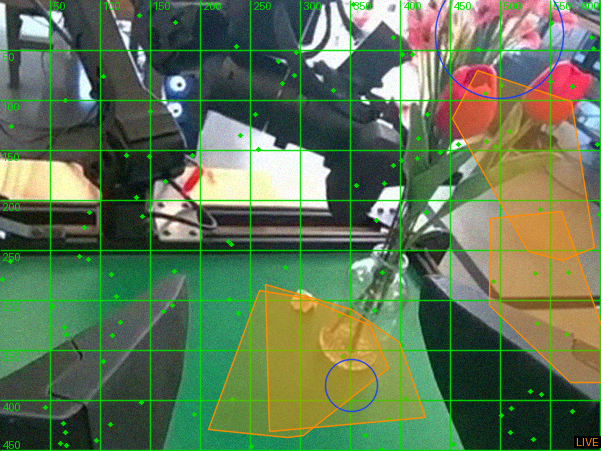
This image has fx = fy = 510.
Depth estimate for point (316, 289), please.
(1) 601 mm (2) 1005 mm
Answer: (1) 601 mm
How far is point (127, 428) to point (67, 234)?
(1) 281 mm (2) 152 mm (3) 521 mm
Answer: (3) 521 mm
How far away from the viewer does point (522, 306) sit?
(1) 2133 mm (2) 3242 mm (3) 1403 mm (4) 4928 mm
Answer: (1) 2133 mm
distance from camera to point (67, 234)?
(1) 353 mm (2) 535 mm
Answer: (2) 535 mm
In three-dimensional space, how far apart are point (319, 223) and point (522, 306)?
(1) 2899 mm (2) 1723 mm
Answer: (2) 1723 mm
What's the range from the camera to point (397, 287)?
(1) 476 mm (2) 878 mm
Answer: (1) 476 mm
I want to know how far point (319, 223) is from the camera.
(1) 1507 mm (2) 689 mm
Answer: (2) 689 mm
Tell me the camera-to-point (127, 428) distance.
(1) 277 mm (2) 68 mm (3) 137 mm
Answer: (2) 68 mm
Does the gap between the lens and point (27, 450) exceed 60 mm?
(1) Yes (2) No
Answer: (2) No
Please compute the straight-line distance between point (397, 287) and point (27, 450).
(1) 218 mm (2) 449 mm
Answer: (2) 449 mm
